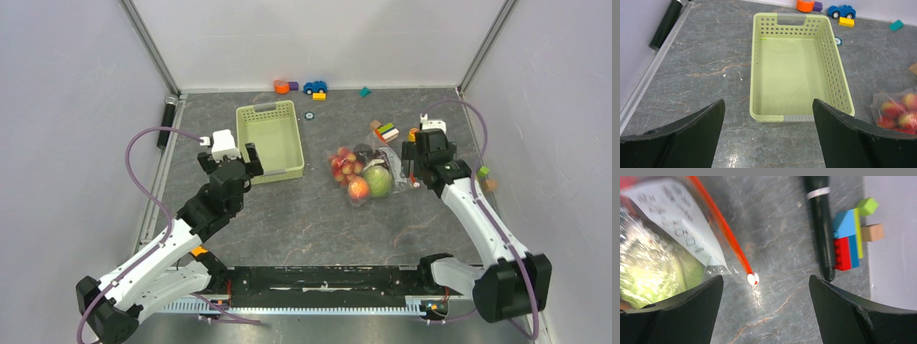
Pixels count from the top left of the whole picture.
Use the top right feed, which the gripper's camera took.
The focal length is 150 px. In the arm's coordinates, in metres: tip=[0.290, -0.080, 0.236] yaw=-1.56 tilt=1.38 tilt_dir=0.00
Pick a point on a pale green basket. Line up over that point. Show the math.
Pale green basket: at (834, 70)
Where the gripper would land: (762, 138)
Gap right in the picture ≈ 0.174 m
Gap up in the picture ≈ 0.156 m
Picture right, in the arm's axes = (cos(yaw), sin(yaw)) = (cos(-1.56), sin(-1.56)) = (0.011, -1.000)
Picture up, in the arm's axes = (-sin(yaw), cos(yaw)) = (1.000, 0.011)
Move = gap right × picture right + gap up × picture up = 0.174 × (0.011, -1.000) + 0.156 × (1.000, 0.011) = (0.158, -0.172) m
Target = tip + move = (0.290, -0.080) + (0.158, -0.172) = (0.448, -0.252) m
Distance to move = √(0.158² + (-0.172)²) = 0.234 m
Already lined up (within 0.02 m)? 0.234 ≥ 0.02, so no
